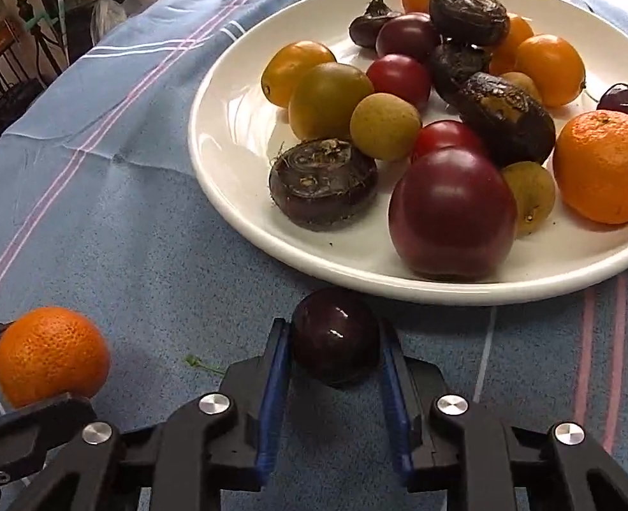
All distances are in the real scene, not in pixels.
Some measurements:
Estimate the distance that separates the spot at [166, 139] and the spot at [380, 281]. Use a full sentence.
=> Taking depth into account, the spot at [166, 139] and the spot at [380, 281] are 18 centimeters apart.
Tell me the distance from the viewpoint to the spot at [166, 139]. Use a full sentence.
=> From the lens, the spot at [166, 139] is about 22 centimeters away.
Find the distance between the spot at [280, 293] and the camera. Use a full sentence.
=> Looking through the camera, the spot at [280, 293] is about 15 centimeters away.
